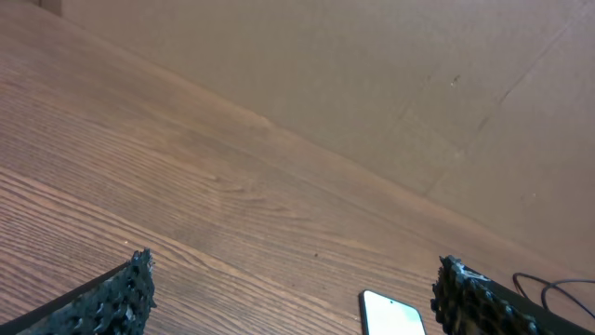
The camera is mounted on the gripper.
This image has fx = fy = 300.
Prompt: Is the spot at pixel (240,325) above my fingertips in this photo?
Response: No.

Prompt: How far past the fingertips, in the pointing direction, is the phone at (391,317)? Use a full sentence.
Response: The axial distance from the jaws to the phone at (391,317) is 14.8 cm.

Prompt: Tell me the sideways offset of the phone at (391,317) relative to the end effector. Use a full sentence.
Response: In the left-right direction, the phone at (391,317) is displaced from the claw by 10.0 cm to the right.

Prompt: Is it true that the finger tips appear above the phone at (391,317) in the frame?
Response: Yes.

